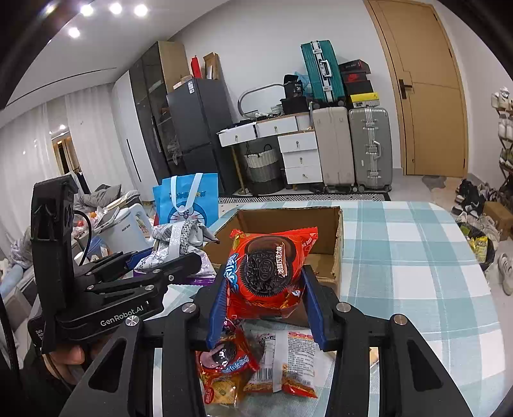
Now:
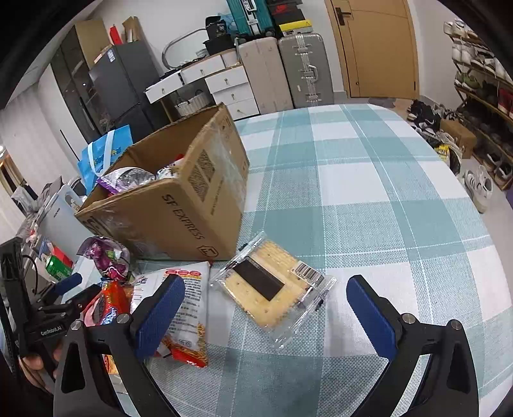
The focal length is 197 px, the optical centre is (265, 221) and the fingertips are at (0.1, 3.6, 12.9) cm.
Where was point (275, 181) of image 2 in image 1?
[361, 274]
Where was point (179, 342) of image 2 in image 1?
[301, 382]
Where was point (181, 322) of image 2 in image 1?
[305, 368]
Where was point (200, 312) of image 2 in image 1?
[314, 363]
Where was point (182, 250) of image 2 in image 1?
[299, 319]
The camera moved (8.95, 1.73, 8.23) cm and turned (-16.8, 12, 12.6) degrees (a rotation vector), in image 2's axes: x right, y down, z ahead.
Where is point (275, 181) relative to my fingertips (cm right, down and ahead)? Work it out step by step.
Match in image 1: (361, 274)
Lens distortion: too large to triangulate
Depth by eye ≈ 25.1 cm
Right of the camera = (x - centre x) * depth / focal length = (275 - 265) * 25.1 / 197 = 1.3 cm
Down from the camera = (y - centre y) * depth / focal length = (181 - 221) * 25.1 / 197 = -5.1 cm
Offset = (right, down, depth) - fingertips = (1.3, -5.1, 25.1) - (0.1, 3.6, 12.9) = (1.2, -8.7, 12.2) cm
Would closing now pinch that exact spot? no
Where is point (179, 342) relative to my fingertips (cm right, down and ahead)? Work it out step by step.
Match in image 1: (301, 382)
Lens distortion: too large to triangulate
Depth by eye ≈ 11.0 cm
Right of the camera ≈ -6.1 cm
Down from the camera ≈ 8.6 cm
Offset = (right, down, depth) - fingertips = (-6.1, 8.6, 11.0) - (0.1, 3.6, 12.9) = (-6.2, 5.0, -1.9) cm
Would closing now pinch that exact spot? no
